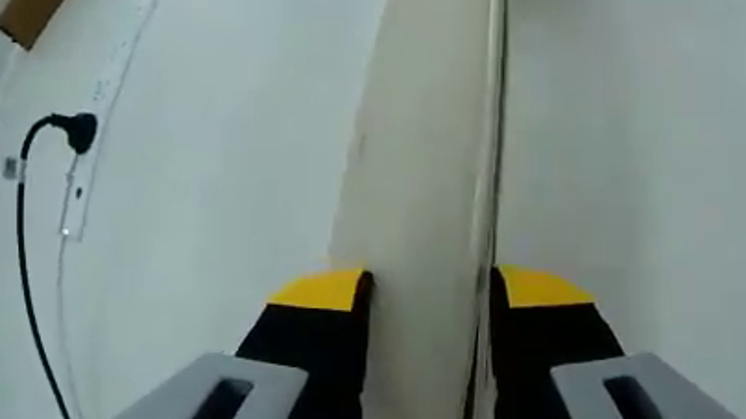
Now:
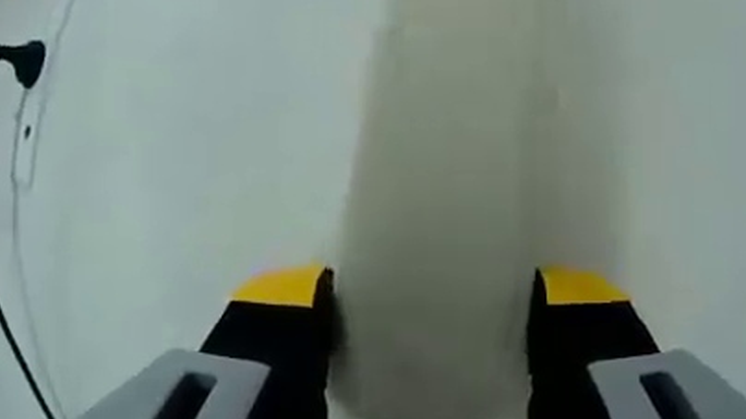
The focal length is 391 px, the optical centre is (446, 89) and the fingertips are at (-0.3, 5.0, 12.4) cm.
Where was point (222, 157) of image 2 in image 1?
[253, 214]
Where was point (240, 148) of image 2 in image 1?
[269, 207]
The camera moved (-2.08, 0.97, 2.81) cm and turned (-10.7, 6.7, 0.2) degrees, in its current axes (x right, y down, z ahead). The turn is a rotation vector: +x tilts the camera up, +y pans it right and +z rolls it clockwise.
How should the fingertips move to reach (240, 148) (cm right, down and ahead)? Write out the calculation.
Same point in image 1: (269, 207)
Lens distortion: too large to triangulate
Depth by eye ≈ 14.0 cm
Right of the camera ≈ -8.3 cm
Down from the camera ≈ 2.4 cm
Offset = (right, down, depth) − fingertips = (-8.3, 2.4, 14.0) − (-0.3, 5.0, 12.4) = (-8.0, -2.6, 1.6) cm
If I closed now, would that point be between the fingertips? no
